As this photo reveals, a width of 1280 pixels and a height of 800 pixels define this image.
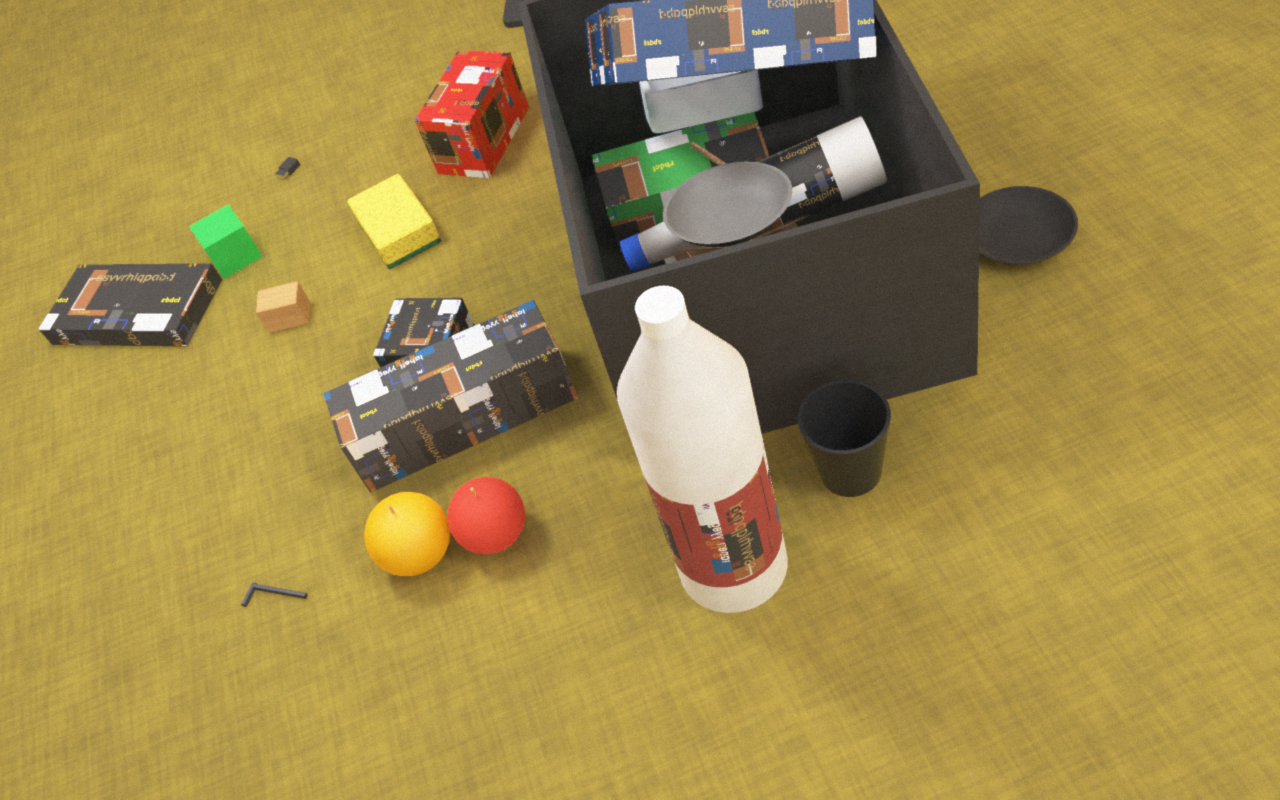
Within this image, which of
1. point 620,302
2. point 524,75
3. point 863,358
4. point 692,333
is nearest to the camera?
point 692,333

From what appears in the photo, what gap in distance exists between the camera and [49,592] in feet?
3.654

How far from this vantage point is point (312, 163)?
1435 millimetres

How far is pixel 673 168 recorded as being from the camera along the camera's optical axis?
3.800 feet

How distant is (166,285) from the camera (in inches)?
51.49

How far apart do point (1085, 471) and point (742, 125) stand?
0.452 m

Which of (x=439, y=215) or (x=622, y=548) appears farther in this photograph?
(x=439, y=215)

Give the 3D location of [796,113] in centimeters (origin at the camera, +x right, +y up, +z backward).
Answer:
(16.6, 30.4, -130.2)

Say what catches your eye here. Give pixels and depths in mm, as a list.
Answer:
- hex key (271, 590): 1058 mm
- bowl (728, 204): 1028 mm

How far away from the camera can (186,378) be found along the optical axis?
1.252 metres

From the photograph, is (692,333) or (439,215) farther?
(439,215)

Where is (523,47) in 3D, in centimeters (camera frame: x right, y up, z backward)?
(-14.2, 42.9, -149.3)

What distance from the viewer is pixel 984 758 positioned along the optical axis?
85.0 centimetres

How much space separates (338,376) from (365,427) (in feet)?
0.539

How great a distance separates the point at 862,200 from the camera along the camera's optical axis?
120.7 cm

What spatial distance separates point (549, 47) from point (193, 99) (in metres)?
0.620

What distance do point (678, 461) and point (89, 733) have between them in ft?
1.881

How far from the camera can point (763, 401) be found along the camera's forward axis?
3.371 ft
